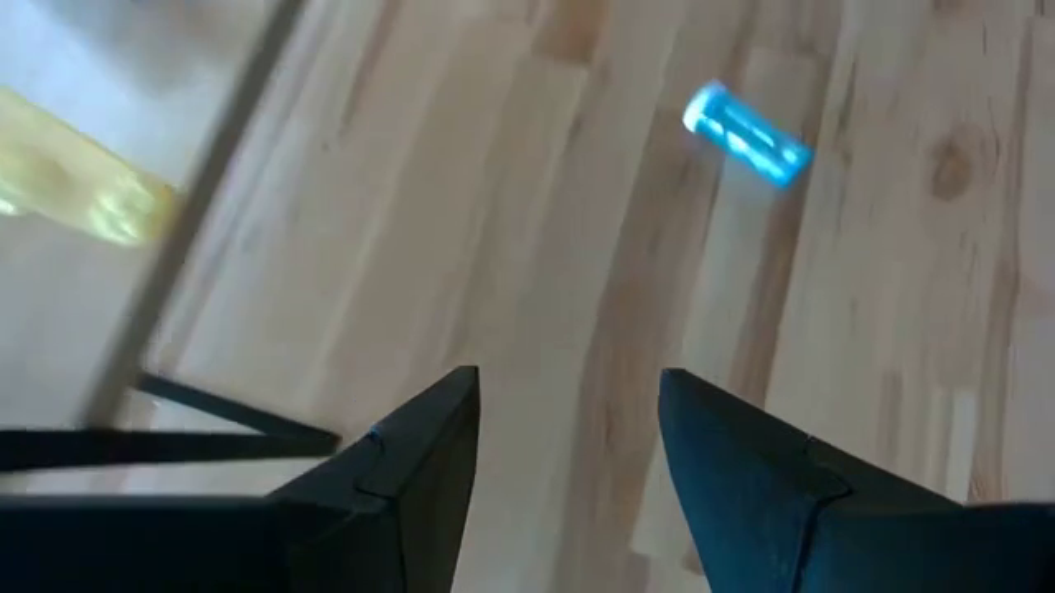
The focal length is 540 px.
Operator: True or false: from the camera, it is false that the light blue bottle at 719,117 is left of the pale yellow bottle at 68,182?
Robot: true
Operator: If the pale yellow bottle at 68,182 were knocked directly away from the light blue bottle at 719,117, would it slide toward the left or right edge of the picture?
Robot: left
